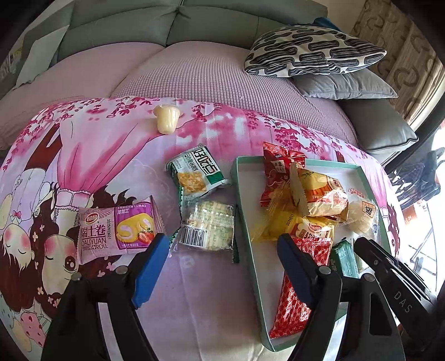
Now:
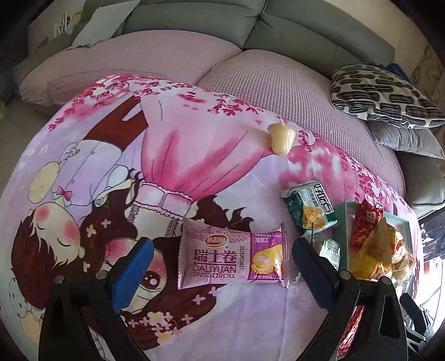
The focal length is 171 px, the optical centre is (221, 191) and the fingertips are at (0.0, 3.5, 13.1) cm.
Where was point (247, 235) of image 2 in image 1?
[111, 210]
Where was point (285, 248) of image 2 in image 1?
[156, 217]
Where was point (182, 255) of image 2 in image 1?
[78, 236]
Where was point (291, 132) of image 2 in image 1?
[173, 110]
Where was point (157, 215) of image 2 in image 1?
[69, 212]
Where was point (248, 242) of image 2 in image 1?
[112, 214]
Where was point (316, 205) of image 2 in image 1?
[195, 169]
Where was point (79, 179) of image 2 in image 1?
[23, 201]
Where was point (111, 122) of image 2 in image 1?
[39, 151]
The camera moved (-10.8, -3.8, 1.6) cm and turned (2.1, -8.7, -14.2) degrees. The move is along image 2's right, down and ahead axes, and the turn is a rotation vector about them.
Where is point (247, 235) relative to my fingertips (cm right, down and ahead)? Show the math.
Same point in image 1: (111, 210)
Lens distortion: too large to triangulate
Depth: about 13.9 cm
Right of the camera = (x - centre x) * depth / focal length = (247 - 221) * 13.9 / 171 = 2.1 cm
Down from the camera = (y - centre y) * depth / focal length = (235 - 191) * 13.9 / 171 = 3.6 cm
From the fingertips = (right, down, depth) - fingertips = (2.1, 3.6, 13.9) - (0.0, 3.5, 13.1) = (2.1, 0.1, 0.8) cm
Between the fingers? maybe
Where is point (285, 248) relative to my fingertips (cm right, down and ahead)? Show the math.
Same point in image 1: (156, 217)
Lens distortion: too large to triangulate
Depth: about 14.9 cm
Right of the camera: about 6.1 cm
Down from the camera: about 5.5 cm
From the fingertips = (right, down, depth) - fingertips = (6.1, 5.5, 14.9) - (0.0, 3.5, 13.1) = (6.1, 2.0, 1.8) cm
Between the fingers? no
